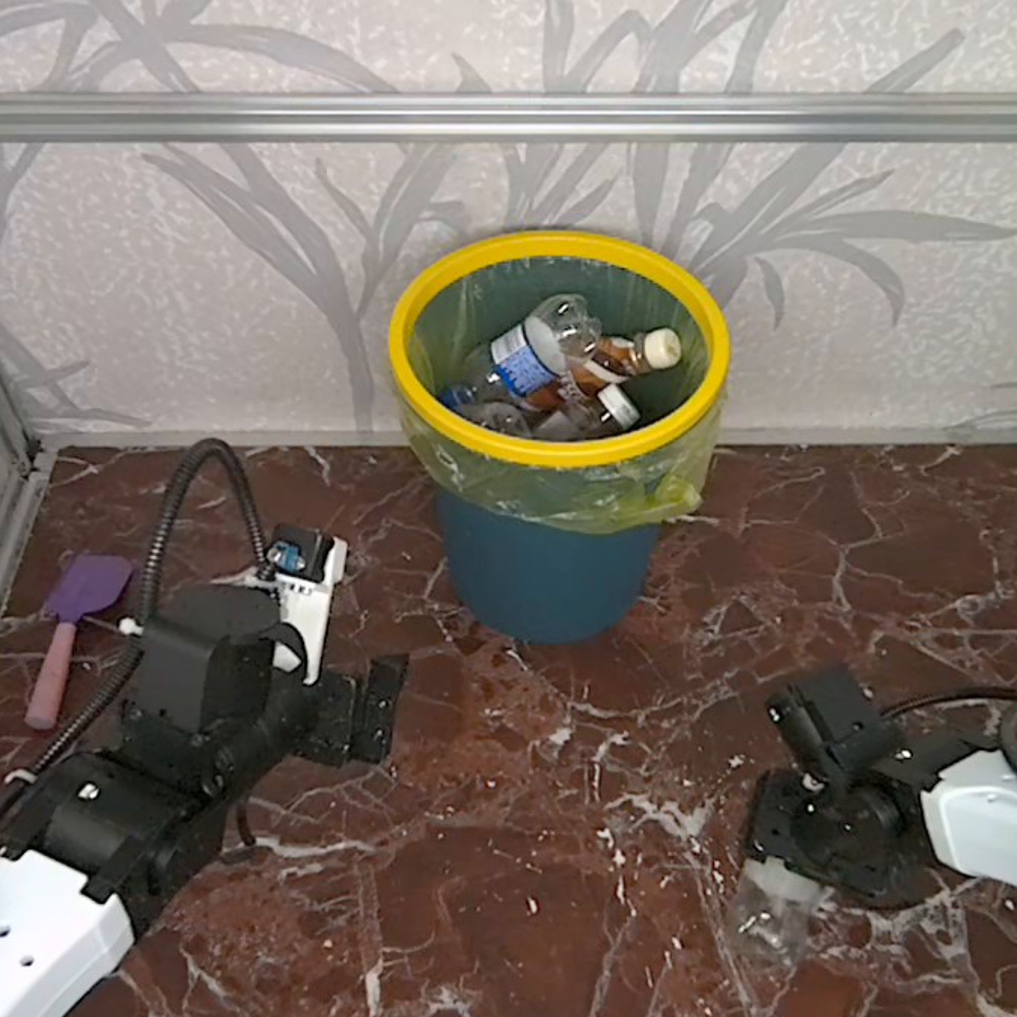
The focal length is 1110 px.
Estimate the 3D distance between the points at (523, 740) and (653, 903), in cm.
18.2
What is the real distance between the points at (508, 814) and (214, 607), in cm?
45.3
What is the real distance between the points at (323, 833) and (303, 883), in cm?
4.5
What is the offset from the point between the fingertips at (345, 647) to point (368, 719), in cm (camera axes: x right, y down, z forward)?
2.6, 3.7, -8.4
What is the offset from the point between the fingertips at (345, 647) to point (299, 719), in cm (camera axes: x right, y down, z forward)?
-1.1, 3.2, -11.8
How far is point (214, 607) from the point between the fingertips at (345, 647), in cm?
20.7
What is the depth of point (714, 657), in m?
1.06
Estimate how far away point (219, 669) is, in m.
0.56
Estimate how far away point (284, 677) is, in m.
0.67
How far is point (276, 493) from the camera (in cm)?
120.7
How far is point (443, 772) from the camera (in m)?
0.98
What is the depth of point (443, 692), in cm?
103.5
